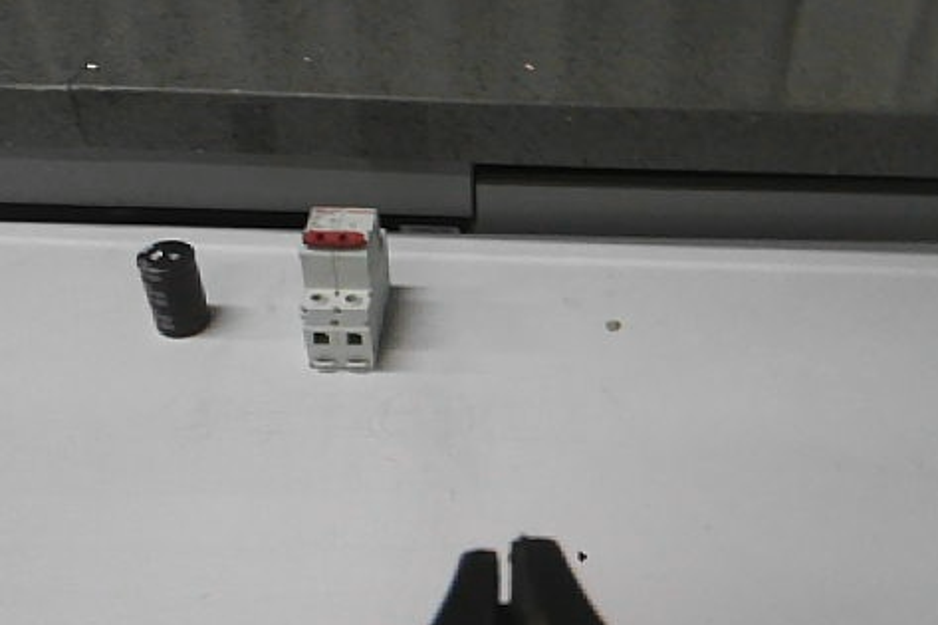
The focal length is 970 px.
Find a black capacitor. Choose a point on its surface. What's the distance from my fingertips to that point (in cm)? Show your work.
Where the fingertips would meet: pixel (526, 622), depth ≈ 11.7 cm
Black capacitor: pixel (171, 272), depth ≈ 51.3 cm
Ahead = object depth − fingertip depth = 51.3 − 11.7 = 39.6 cm
Right of the fingertips ≈ -17.6 cm
Down from the fingertips ≈ -7.4 cm
Distance = √(ahead² + right² + down²) = √(39.6² + (-17.6)² + (-7.4)²) = 44.0 cm
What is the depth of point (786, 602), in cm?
41.0
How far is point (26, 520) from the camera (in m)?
0.44
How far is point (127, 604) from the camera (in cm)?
40.6
